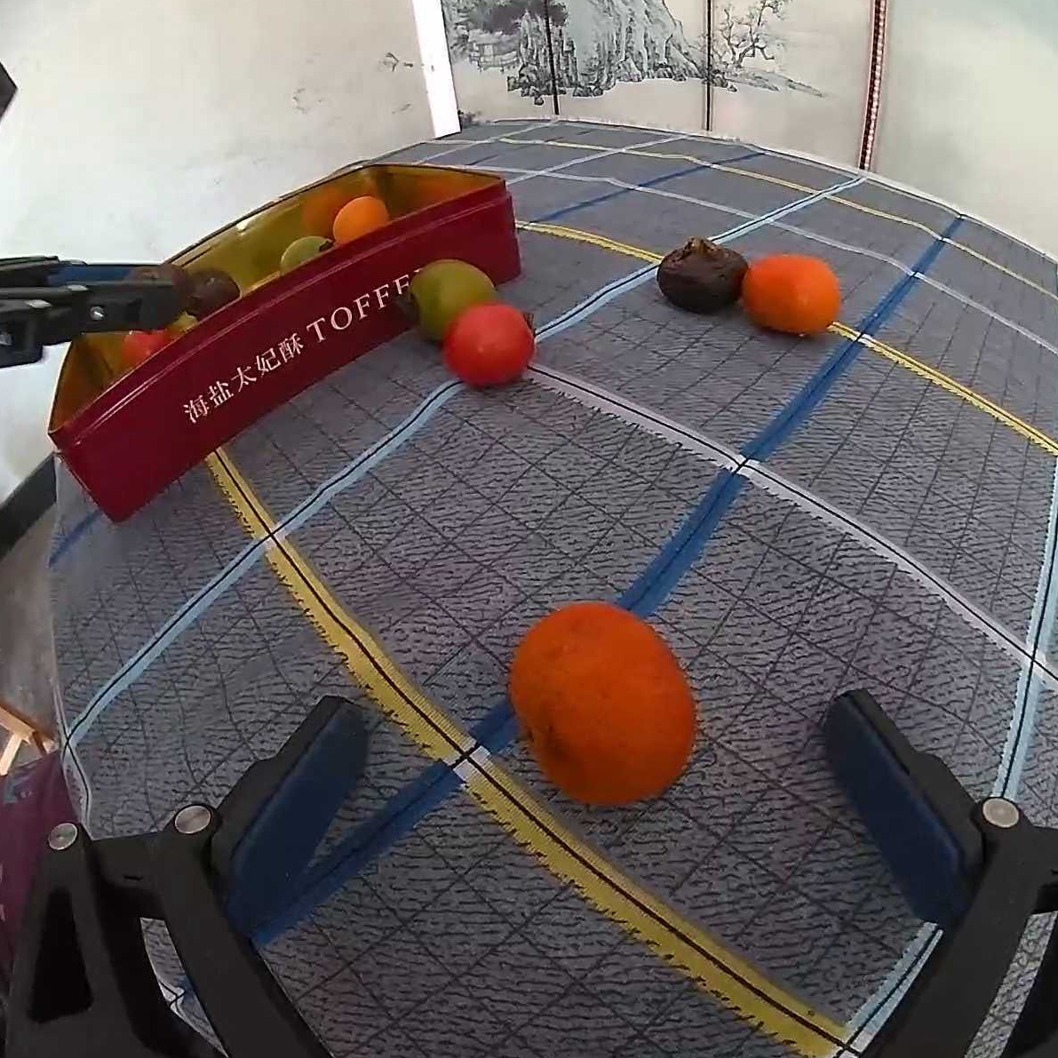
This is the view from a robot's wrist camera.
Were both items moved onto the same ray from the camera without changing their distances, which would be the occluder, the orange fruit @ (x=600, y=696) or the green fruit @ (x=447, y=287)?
the orange fruit

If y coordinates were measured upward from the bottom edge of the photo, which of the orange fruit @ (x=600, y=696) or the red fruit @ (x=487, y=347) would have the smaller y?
the orange fruit

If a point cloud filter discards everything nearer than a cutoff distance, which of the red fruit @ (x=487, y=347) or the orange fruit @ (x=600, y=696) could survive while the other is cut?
the red fruit

